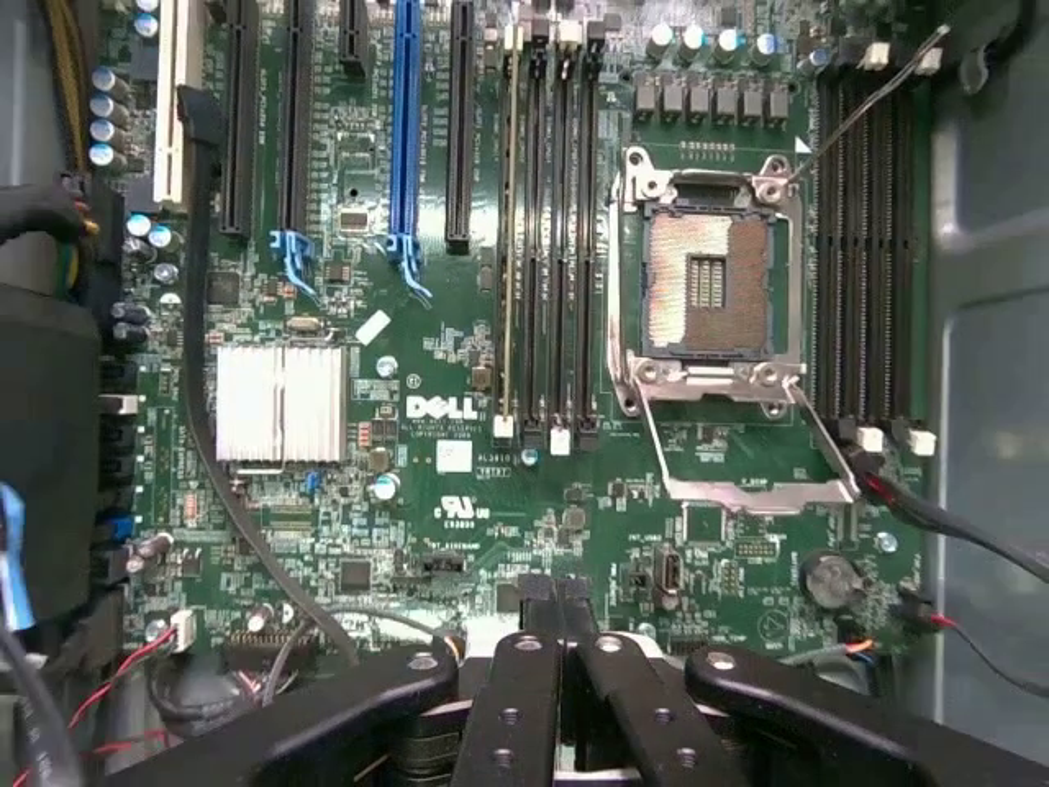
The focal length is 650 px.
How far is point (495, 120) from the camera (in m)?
0.245
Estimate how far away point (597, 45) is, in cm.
23.3
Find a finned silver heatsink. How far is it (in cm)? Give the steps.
Location: (284, 404)
Endpoints: (218, 403), (345, 403)
Span in pixels = 345 - 218 = 127 px
True span ≈ 4.5 cm
Depth = focal length × true span / span in pixels = 650 × 4.5 / 127 = 23.0 cm
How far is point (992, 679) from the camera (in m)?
0.223
